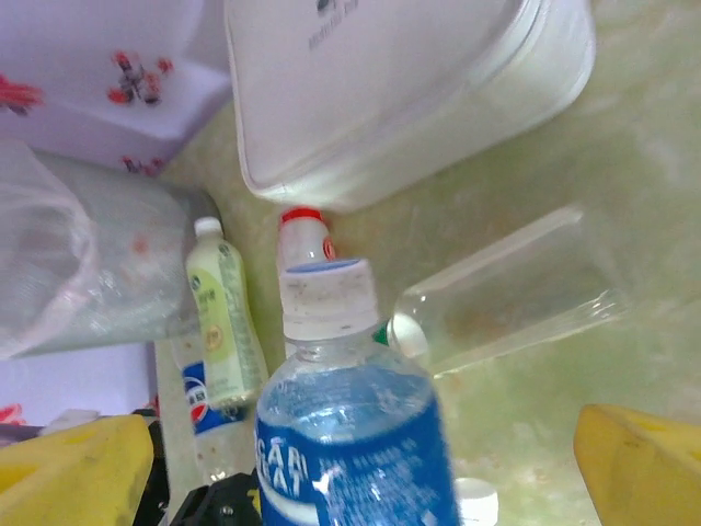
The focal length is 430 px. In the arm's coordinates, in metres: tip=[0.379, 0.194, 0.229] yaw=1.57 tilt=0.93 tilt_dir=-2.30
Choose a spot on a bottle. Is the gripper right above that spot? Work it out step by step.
Bottle: at (352, 449)
Where the gripper would land: (625, 355)
Offset right in the picture ≈ -0.021 m
Offset up in the picture ≈ -0.011 m
Picture right, in the arm's axes = (cos(yaw), sin(yaw)) = (cos(1.57), sin(1.57)) = (0.001, 1.000)
Picture up, in the arm's axes = (-sin(yaw), cos(yaw)) = (-1.000, 0.001)
Move = offset right · picture right + offset up · picture up = -0.021 · (0.001, 1.000) + (-0.011) · (-1.000, 0.001) = (0.011, -0.021) m
New position = tip + move = (0.379, 0.194) + (0.011, -0.021) = (0.390, 0.173) m
Distance to move = √(0.011² + (-0.021)²) = 0.024 m
Lined up (within 0.02 m)? 0.024 ≥ 0.02, so no
